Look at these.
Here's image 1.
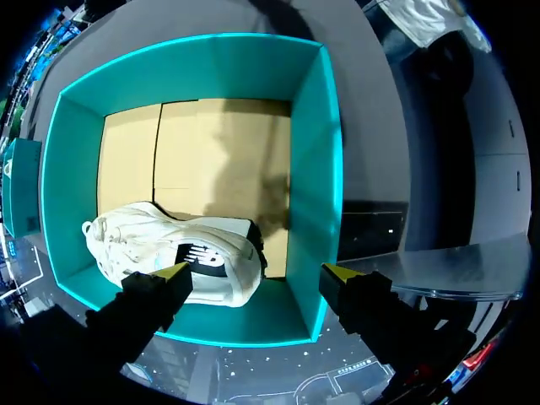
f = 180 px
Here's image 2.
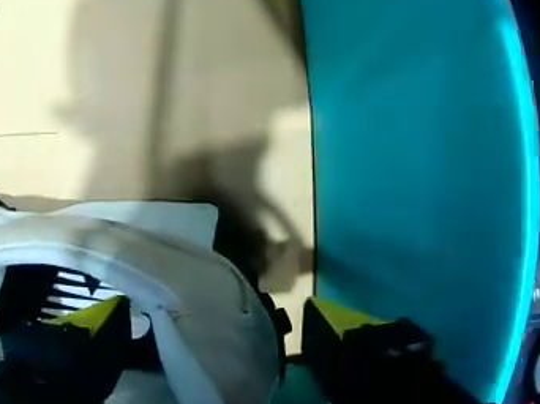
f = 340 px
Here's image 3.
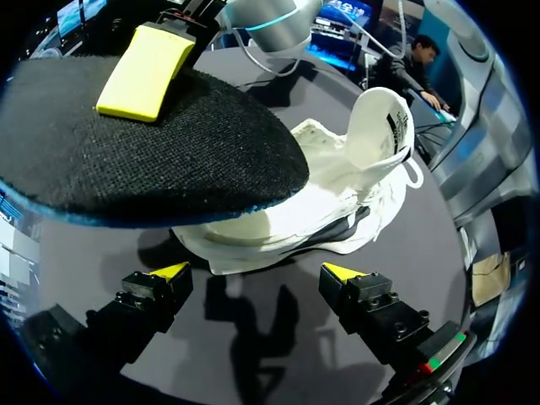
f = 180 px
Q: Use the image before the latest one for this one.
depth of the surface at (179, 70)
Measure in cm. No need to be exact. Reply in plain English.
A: The range from the camera to the surface at (179, 70) is 17 cm.
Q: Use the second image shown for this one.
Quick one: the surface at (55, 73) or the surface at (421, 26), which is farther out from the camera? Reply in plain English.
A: Given the surface at (421, 26) and the surface at (55, 73), the farther one from the lens is the surface at (55, 73).
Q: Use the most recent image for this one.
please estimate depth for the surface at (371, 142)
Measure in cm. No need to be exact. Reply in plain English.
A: Looking through the camera, the surface at (371, 142) is about 11 cm away.
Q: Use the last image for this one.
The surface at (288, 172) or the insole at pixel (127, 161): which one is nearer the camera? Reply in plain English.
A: Comparing the surface at (288, 172) and the insole at pixel (127, 161), the smaller distance from the camera belongs to the insole at pixel (127, 161).
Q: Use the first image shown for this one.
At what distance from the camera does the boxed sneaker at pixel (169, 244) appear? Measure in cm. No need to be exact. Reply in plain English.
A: As far as I can tell, the boxed sneaker at pixel (169, 244) is 16 cm from the camera.
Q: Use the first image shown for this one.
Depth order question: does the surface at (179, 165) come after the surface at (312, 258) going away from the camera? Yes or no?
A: yes
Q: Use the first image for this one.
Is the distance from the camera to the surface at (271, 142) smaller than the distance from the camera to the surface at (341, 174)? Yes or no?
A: no
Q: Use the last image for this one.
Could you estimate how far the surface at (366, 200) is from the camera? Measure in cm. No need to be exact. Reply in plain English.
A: The range from the camera to the surface at (366, 200) is 13 cm.
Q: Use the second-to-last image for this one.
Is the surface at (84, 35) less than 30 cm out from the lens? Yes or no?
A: yes
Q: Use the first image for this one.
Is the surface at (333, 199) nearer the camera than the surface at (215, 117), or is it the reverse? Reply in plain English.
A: In the comparison between the surface at (333, 199) and the surface at (215, 117), the closer to the camera is the surface at (333, 199).
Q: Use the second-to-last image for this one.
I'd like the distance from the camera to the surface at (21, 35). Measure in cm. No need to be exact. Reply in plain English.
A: The picture puts the surface at (21, 35) at a depth of 14 cm.
